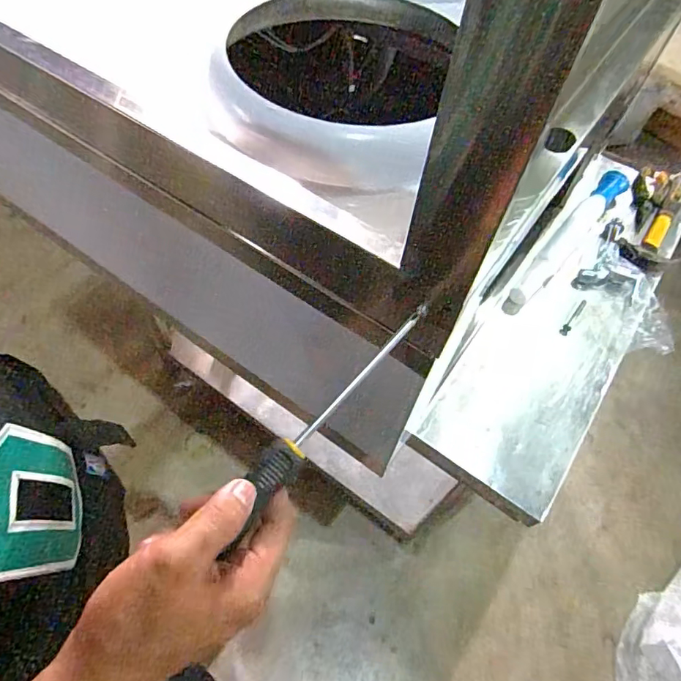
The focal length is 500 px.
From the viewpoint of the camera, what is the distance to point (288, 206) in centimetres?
36.3

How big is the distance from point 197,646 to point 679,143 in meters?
2.573

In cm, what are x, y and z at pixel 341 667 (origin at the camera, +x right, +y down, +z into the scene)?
(0.3, 74.7, 113.1)

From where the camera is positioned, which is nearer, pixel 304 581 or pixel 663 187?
pixel 663 187

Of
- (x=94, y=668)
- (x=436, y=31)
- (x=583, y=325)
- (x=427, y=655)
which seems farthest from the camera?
(x=427, y=655)

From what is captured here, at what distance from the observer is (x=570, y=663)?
3.794 ft

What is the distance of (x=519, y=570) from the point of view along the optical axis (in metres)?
1.318

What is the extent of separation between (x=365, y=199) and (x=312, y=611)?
109.8 cm

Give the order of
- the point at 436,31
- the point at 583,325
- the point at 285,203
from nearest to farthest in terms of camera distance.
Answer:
1. the point at 285,203
2. the point at 436,31
3. the point at 583,325

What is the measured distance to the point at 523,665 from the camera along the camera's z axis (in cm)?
116.4

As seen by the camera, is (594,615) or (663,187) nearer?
(663,187)

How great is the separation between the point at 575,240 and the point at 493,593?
88.8 cm

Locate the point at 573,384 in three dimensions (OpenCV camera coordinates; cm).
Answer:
(33.4, 6.4, 71.0)

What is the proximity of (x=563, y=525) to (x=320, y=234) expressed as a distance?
4.406 feet

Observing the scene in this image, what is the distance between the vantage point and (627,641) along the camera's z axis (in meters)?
1.162

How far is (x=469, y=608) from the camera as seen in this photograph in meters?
1.224

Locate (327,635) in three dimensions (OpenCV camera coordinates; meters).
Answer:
(-0.030, 0.695, 1.164)

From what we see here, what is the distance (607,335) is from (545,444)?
21.7cm

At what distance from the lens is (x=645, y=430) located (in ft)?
5.034

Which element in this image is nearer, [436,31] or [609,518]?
[436,31]

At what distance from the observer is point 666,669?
1067 millimetres

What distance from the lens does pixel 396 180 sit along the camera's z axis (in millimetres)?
427

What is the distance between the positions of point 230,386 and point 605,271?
98.5cm
